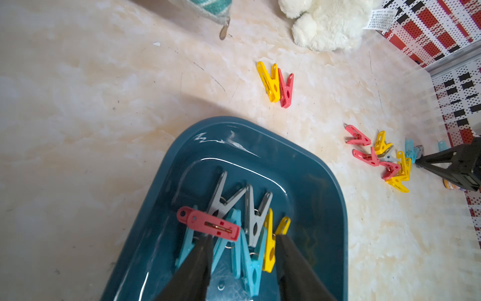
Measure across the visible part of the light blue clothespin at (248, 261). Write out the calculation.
True size ~ 2.1 cm
Edge pixels: (241, 261), (262, 261)
Apparent size = 262 - 241 = 21 px
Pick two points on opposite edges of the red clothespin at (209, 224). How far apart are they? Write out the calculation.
True size ~ 5.7 cm
Edge pixels: (176, 213), (239, 235)
Apparent size = sqrt((239 - 176)**2 + (235 - 213)**2) = 67 px
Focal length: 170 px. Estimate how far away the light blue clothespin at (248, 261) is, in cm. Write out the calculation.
Distance = focal length * true size / apparent size = 170 * 2.1 / 21 = 17.0 cm
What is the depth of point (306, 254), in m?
0.174
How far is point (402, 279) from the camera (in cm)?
26.7
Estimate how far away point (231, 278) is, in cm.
15.9
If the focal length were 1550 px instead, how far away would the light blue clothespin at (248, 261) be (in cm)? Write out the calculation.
Distance = focal length * true size / apparent size = 1550 * 2.1 / 21 = 155.0 cm
